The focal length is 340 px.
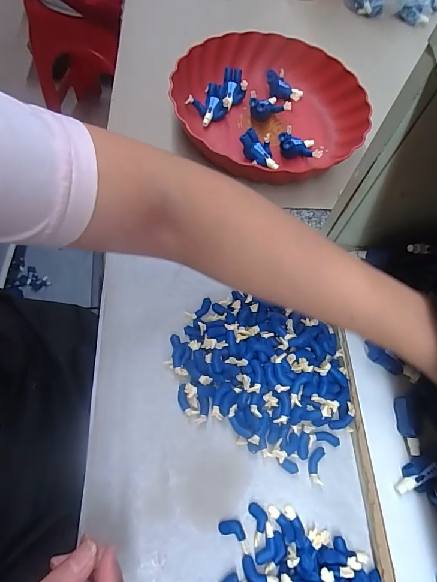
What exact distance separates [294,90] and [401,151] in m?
0.279

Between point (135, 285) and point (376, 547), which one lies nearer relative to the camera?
point (376, 547)

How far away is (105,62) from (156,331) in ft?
3.430

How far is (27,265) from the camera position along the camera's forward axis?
111.1 cm

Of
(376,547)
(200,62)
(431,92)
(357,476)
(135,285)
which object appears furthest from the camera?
(200,62)

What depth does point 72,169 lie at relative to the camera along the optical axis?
195 millimetres

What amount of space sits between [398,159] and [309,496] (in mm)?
284

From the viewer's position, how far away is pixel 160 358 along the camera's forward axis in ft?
1.065

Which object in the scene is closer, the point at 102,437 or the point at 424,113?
the point at 424,113

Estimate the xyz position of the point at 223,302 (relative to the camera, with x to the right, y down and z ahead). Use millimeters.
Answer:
(5, 12, 348)

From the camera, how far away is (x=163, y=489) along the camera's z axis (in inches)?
11.03

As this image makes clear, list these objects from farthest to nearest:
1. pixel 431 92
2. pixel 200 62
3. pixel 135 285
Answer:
pixel 200 62, pixel 135 285, pixel 431 92

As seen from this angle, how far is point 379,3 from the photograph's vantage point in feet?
1.903

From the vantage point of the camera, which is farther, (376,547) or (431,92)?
(376,547)

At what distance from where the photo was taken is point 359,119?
1.434 feet

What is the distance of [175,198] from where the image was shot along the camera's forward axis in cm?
22.5

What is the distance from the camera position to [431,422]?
0.300m

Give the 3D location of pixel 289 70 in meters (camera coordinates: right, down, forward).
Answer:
(0.099, -0.305, 0.475)

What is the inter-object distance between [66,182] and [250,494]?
0.269 meters

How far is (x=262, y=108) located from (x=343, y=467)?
0.420 m

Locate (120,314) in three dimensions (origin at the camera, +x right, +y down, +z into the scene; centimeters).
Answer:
(-9.5, 2.3, 33.9)

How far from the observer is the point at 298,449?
11.60 inches
